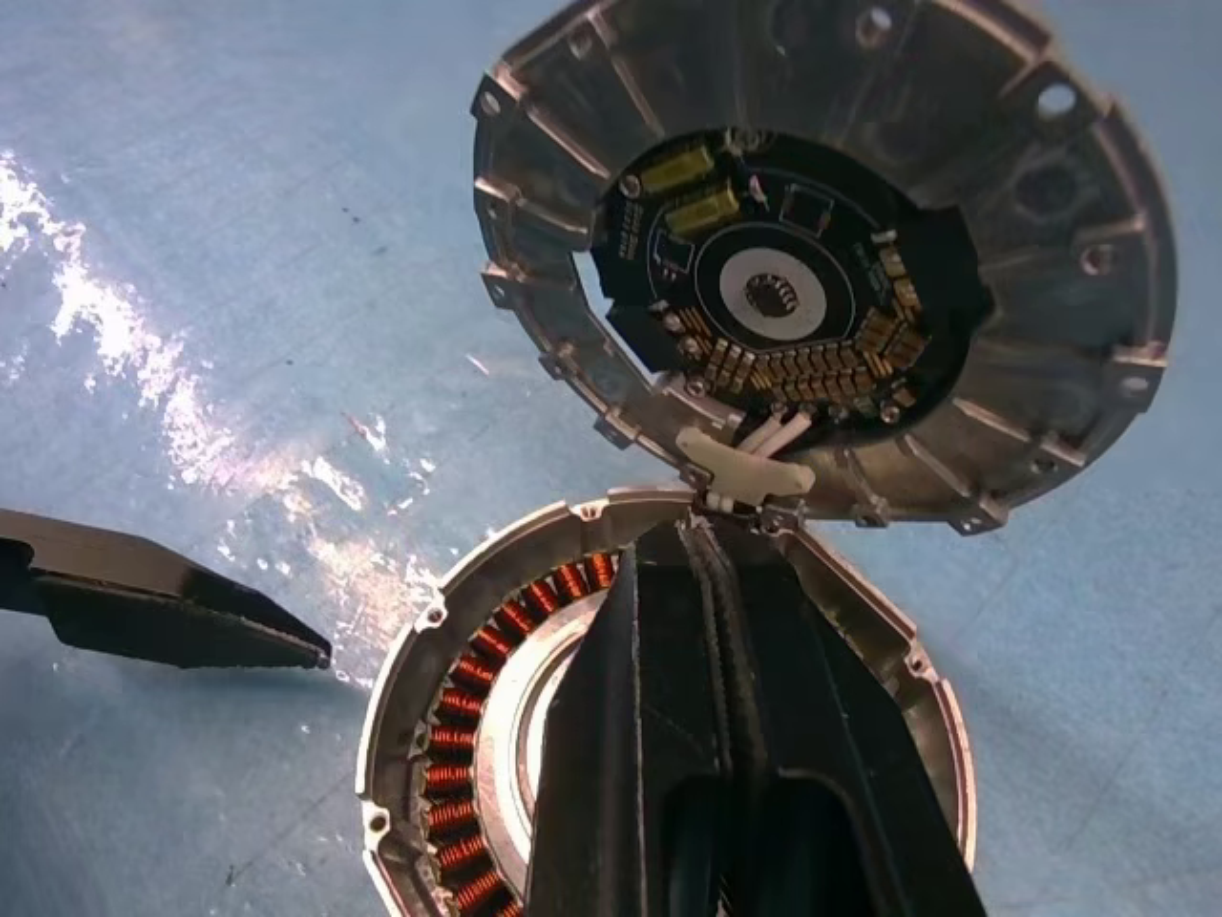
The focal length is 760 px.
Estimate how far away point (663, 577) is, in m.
0.081
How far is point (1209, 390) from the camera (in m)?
0.198
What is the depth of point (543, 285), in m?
0.125
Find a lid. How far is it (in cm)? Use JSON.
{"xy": [875, 234], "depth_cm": 9.3}
